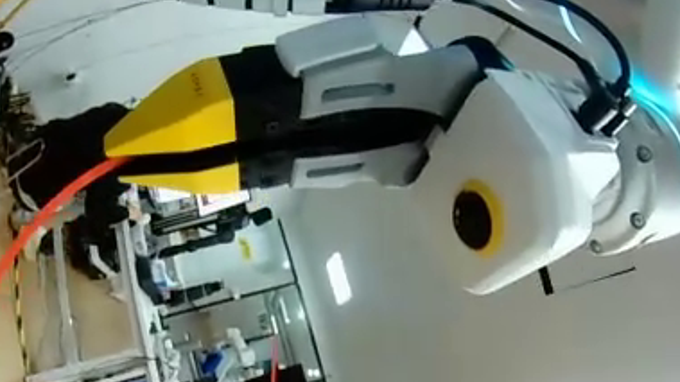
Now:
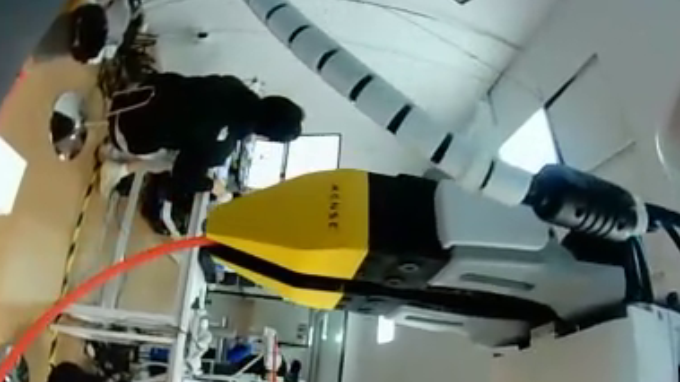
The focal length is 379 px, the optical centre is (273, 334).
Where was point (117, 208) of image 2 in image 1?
[48, 269]
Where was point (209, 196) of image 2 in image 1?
[128, 224]
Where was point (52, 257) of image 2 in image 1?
[5, 336]
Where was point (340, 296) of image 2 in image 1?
[237, 169]
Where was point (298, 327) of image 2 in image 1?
[259, 319]
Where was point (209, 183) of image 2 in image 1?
[123, 211]
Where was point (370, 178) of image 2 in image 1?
[222, 59]
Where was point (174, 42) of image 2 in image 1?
[47, 91]
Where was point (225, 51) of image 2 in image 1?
[96, 83]
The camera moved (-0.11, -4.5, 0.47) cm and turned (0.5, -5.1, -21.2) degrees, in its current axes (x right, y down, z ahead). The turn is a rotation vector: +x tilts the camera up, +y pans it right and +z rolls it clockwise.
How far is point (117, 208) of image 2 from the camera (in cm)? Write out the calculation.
Same point in image 1: (48, 269)
Lens distortion: too large to triangulate
Estimated depth ≈ 234.3 cm
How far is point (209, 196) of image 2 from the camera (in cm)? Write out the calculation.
Same point in image 1: (128, 224)
Lens distortion: too large to triangulate
Estimated depth ≈ 185.3 cm
